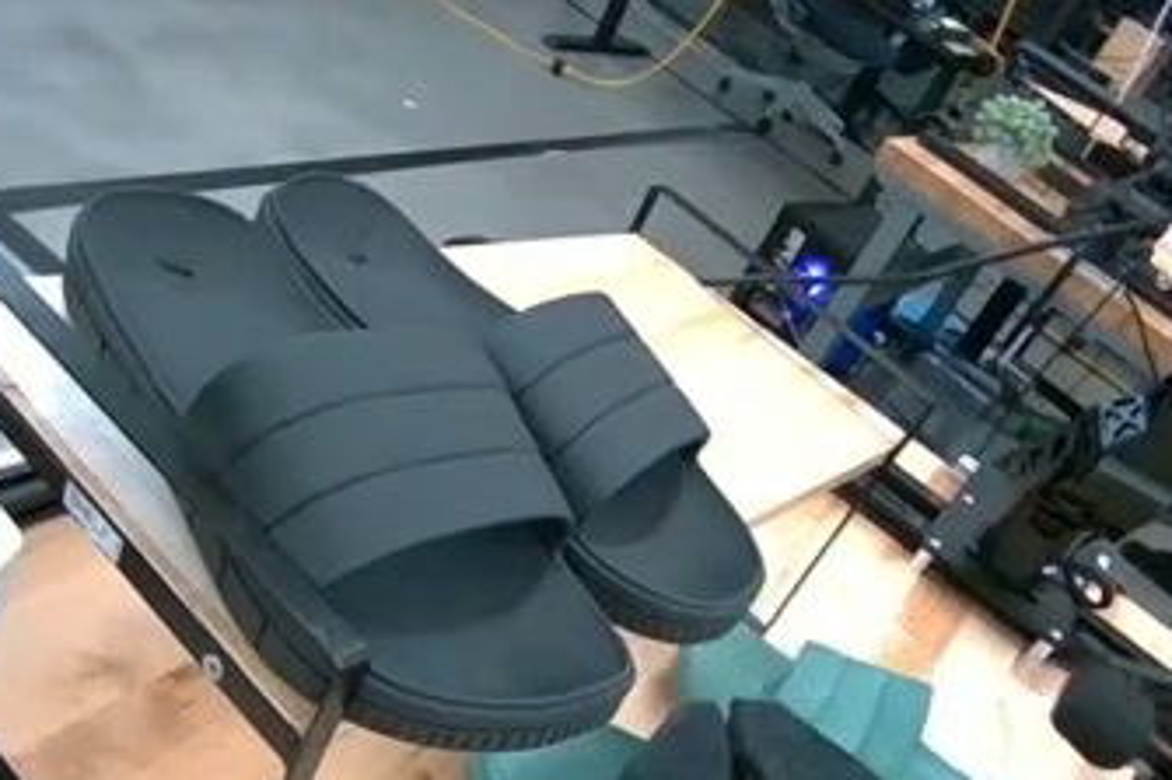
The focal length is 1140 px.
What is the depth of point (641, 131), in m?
4.155
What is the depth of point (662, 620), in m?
0.361
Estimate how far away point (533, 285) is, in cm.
54.5
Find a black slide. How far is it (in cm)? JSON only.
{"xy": [337, 442], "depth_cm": 29.5}
